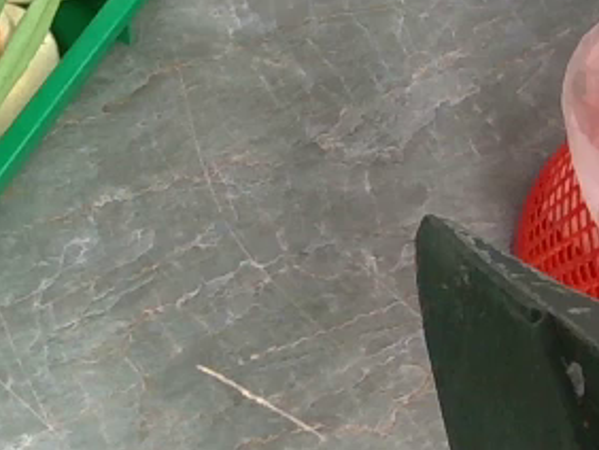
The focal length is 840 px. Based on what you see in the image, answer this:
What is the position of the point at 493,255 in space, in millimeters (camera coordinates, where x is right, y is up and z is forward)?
(28, -4, 129)

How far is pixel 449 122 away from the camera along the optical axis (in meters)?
0.46

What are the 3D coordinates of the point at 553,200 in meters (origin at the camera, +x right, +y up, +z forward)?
(0.112, 0.012, 0.389)

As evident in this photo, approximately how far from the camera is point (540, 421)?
0.10 m

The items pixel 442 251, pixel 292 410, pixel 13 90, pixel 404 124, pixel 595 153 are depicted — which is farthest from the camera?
pixel 404 124

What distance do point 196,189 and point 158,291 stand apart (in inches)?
2.20

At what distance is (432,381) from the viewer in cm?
42.6

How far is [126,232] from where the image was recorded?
416mm

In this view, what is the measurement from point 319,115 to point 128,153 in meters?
0.10

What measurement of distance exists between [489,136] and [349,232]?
9.6cm

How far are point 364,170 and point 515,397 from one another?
337mm

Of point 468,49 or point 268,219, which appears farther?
point 468,49

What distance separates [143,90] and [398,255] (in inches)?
6.23

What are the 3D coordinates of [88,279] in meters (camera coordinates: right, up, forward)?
(-0.105, -0.027, 0.408)

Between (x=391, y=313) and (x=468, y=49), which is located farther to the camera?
(x=468, y=49)

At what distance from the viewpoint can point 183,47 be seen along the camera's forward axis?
0.45 meters

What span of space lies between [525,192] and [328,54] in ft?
0.42

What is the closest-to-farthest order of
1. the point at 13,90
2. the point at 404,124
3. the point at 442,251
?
the point at 442,251 < the point at 13,90 < the point at 404,124

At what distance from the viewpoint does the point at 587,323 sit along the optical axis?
10.2 centimetres

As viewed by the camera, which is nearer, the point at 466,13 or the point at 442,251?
the point at 442,251

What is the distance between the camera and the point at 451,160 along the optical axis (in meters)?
0.46

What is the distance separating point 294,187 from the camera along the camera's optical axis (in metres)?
0.44

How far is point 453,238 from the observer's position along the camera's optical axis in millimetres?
137
